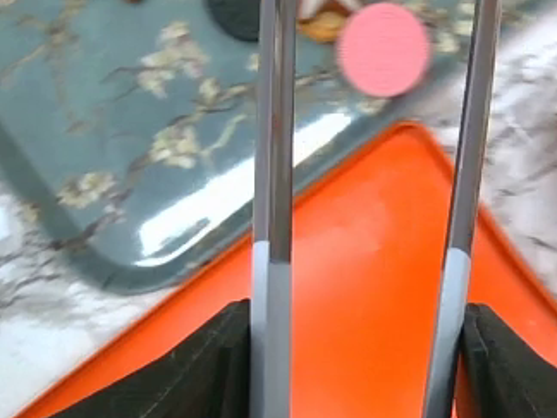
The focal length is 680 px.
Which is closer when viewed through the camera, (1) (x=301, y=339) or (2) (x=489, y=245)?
(2) (x=489, y=245)

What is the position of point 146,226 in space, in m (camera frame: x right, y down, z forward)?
(-0.067, 0.009, 0.367)

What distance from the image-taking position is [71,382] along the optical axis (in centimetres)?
38.0

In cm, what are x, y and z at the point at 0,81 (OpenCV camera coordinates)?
(-14.3, -6.6, 38.1)

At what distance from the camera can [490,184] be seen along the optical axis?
33.2 centimetres

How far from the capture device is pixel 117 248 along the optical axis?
1.216 ft

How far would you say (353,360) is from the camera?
348 millimetres

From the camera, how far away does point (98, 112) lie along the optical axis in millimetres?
370

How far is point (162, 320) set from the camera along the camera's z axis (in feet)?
1.21

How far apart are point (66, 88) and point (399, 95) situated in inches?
6.83

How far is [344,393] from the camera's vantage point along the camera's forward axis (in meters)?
0.35

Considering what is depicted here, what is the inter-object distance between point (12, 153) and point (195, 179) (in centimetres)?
9.7

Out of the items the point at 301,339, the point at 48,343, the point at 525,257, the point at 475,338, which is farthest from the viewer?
the point at 48,343

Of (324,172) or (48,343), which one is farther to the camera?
(48,343)

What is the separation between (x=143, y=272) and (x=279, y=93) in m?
0.24

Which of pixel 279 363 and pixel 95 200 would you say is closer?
pixel 279 363

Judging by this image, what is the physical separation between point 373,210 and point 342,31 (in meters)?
0.09

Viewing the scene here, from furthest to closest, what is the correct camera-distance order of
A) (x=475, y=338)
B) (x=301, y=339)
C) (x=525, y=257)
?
1. (x=301, y=339)
2. (x=525, y=257)
3. (x=475, y=338)

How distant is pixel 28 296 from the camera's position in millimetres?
386

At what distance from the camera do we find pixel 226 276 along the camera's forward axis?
362 mm

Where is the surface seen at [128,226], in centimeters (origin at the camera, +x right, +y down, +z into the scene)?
(-7.7, 0.9, 36.9)

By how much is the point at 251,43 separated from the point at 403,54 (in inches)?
3.09

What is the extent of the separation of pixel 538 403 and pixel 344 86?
27.4 cm
